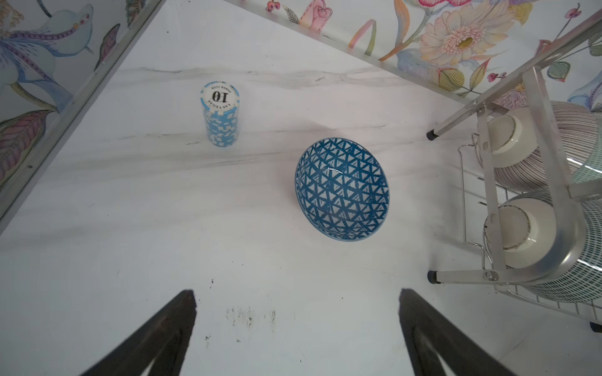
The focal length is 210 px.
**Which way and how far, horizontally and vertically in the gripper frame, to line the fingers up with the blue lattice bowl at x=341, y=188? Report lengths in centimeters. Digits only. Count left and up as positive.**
(-6.3, -5.0)

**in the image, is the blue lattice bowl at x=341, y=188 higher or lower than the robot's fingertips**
higher

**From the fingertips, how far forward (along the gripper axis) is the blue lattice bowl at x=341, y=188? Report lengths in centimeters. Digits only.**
19.6

